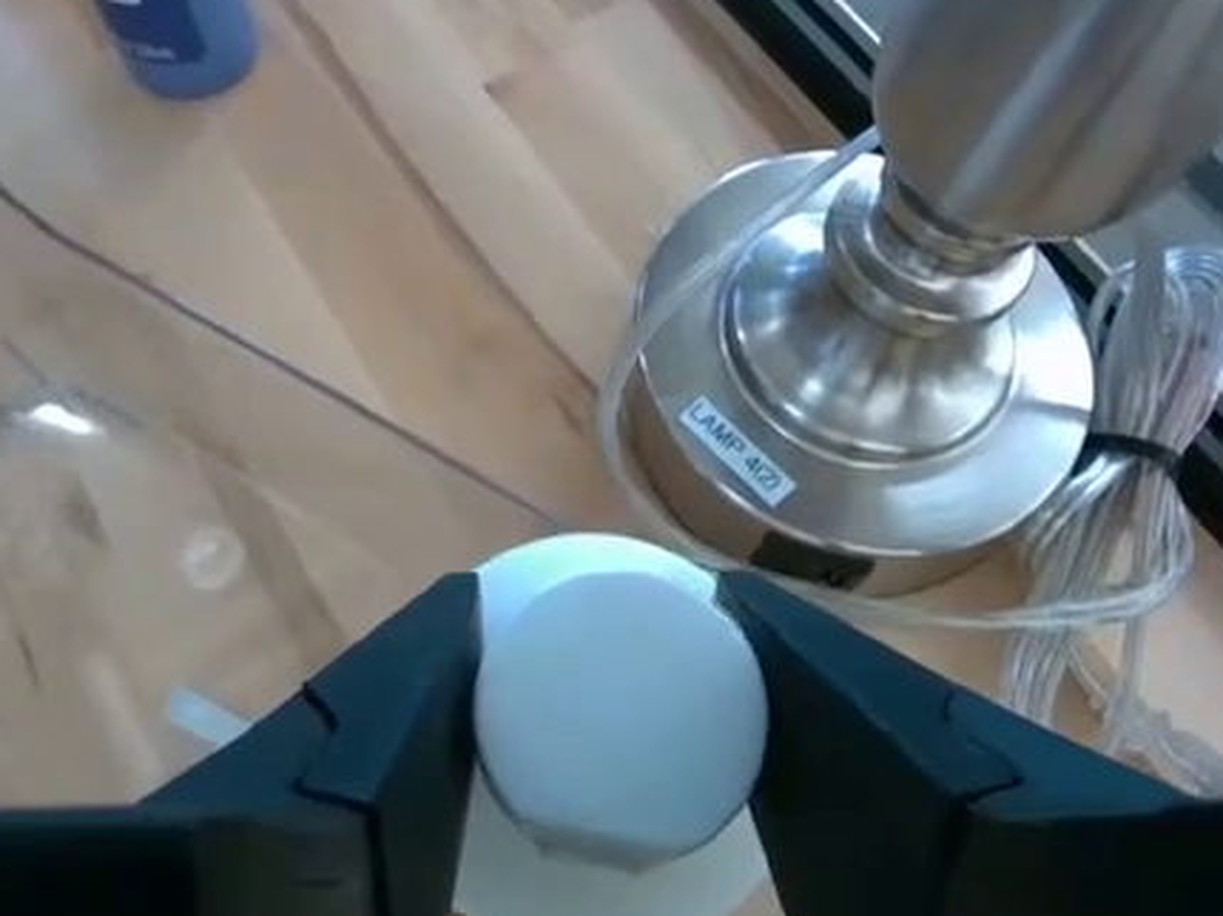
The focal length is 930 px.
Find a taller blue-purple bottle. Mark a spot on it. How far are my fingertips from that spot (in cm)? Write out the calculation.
Where the fingertips would meet: pixel (619, 619), depth ≈ 10.9 cm
Taller blue-purple bottle: pixel (177, 12), depth ≈ 29.1 cm
Ahead = object depth - fingertip depth = 29.1 - 10.9 = 18.2 cm
Right of the fingertips ≈ -12.1 cm
Down from the fingertips ≈ -16.0 cm
Straight-line distance = sqrt(ahead^2 + right^2 + down^2) = sqrt(18.2^2 + (-12.1)^2 + (-16.0)^2) = 27.1 cm
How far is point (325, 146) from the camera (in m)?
0.318
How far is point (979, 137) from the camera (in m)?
0.158
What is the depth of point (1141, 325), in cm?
24.4
